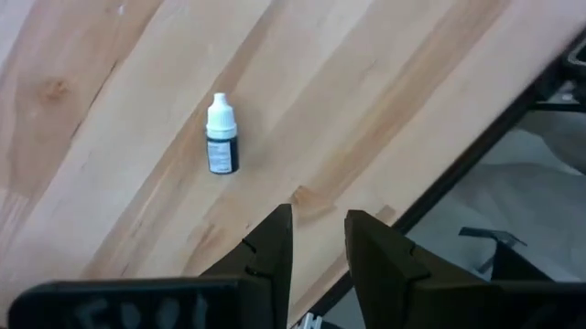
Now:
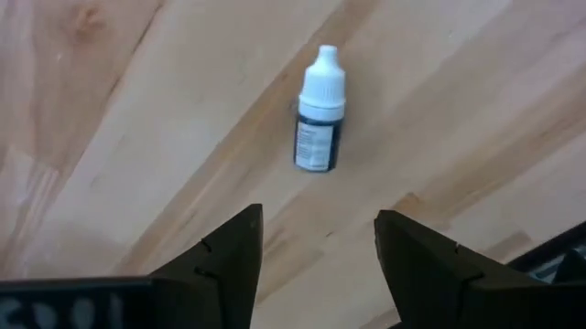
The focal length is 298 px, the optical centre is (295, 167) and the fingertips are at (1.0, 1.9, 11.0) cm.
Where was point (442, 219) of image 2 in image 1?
[329, 203]
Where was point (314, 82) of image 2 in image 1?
[214, 116]
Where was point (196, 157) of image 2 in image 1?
[140, 175]
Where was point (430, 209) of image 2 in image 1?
[318, 197]
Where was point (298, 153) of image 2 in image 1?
[211, 162]
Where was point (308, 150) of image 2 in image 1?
[216, 159]
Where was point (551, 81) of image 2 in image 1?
[368, 101]
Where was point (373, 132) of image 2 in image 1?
[264, 143]
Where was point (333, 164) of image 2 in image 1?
[236, 166]
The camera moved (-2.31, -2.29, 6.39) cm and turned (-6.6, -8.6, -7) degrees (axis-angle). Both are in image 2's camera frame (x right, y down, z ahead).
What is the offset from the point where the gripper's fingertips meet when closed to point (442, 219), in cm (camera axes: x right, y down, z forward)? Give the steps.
Same point in image 1: (329, 203)
Lens distortion: small
Without the rotation = (329, 203) rotated by (6.6, 8.6, 7) degrees = (372, 176)
Shift in x = 372 − 442 = -70 px
Pixels from centre = 372 − 295 = 77 px
Depth = (focal length × move right − pixels from centre × move ahead) / shift = (298 × (-2.31) − 77 × 6.39) / (-70) = (-688.38 − 492.03) / (-70) = -1180.41 / (-70) = 16.9 cm
Right of the camera = (x − centre x) × depth / focal length = (442 − 295) × 16.9 / 298 = 8.3 cm
Down from the camera = (y − centre y) × depth / focal length = (219 − 167) × 16.9 / 298 = 2.9 cm
Offset = (right, down, depth) − fingertips = (8.3, 2.9, 16.9) − (1.0, 1.9, 11.0) = (7.3, 1.0, 5.9) cm
Is that point where the fingertips would close? no
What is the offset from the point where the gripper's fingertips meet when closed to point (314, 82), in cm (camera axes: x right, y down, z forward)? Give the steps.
Same point in image 1: (214, 116)
Lens distortion: small
Without the rotation = (214, 116) rotated by (6.6, 8.6, 7) degrees = (268, 75)
Shift in x = 268 − 314 = -46 px
Pixels from centre = 268 − 295 = -27 px
Depth = (focal length × move right − pixels from centre × move ahead) / shift = (298 × (-2.31) − (-27) × 6.39) / (-46) = (-688.38 − (-172.53)) / (-46) = -515.85 / (-46) = 11.2 cm
Right of the camera = (x − centre x) × depth / focal length = (314 − 295) × 11.2 / 298 = 0.7 cm
Down from the camera = (y − centre y) × depth / focal length = (82 − 167) × 11.2 / 298 = -3.2 cm
Offset = (right, down, depth) − fingertips = (0.7, -3.2, 11.2) − (1.0, 1.9, 11.0) = (-0.3, -5.1, 0.2) cm
Is that point where the fingertips would close? no
